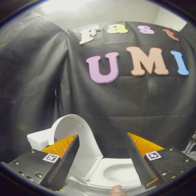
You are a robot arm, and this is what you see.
Please report the distance between the lens and the spot at (66,41). Roughly is fine. about 80 centimeters
When you look at this photo, can you tell me which of the two, the spot at (40,110) or the spot at (57,93), is positioned farther away from the camera that took it? the spot at (57,93)
How far away from the viewer does the spot at (168,80) sit? Roughly is fine. about 51 centimeters
quick check: the spot at (124,49) or the spot at (171,133) closer to cam? the spot at (171,133)
